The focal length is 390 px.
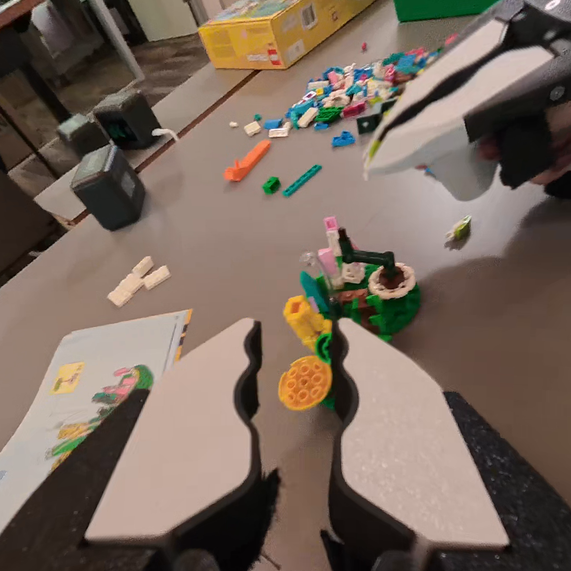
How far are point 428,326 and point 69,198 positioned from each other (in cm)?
53.9

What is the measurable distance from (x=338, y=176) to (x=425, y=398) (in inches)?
12.64

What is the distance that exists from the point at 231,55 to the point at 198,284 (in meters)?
0.508

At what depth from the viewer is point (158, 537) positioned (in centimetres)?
5.6

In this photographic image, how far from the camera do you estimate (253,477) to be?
67 mm

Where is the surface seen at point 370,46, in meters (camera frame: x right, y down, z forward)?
(0.114, -0.308, 0.576)

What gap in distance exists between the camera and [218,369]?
9.8 centimetres

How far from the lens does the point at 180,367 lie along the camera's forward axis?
100 millimetres

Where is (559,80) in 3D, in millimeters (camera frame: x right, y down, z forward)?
(116, -84, 180)

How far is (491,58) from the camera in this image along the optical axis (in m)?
0.219

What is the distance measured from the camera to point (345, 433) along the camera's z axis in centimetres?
7.8

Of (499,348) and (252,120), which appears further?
(252,120)

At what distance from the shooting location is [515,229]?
0.870 feet

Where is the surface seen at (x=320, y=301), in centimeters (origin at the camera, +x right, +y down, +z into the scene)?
(1.9, 1.1, 21.4)

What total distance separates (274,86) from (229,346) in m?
0.568

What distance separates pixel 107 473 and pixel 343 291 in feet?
0.575

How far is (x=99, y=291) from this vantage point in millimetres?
385

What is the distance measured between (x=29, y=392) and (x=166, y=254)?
169mm

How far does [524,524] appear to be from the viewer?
0.058m
